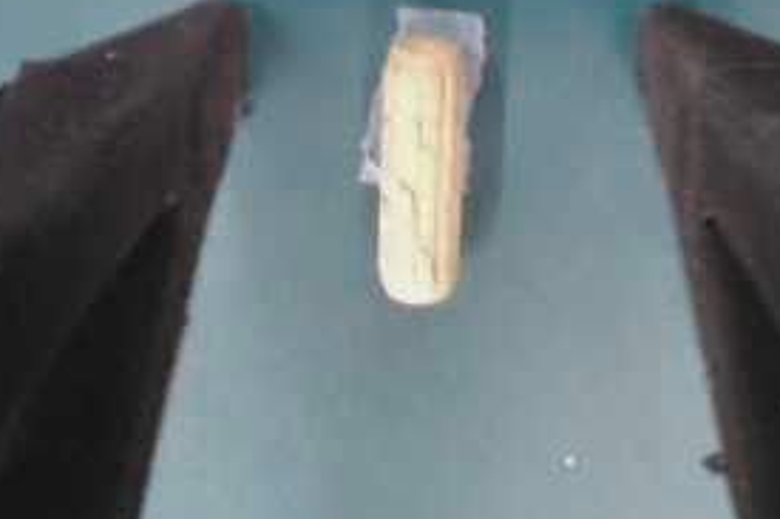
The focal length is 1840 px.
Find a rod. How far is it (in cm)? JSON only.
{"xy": [426, 165], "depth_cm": 18.3}
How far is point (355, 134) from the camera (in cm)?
19.1
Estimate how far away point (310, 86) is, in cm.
18.9
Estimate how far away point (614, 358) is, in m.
0.20
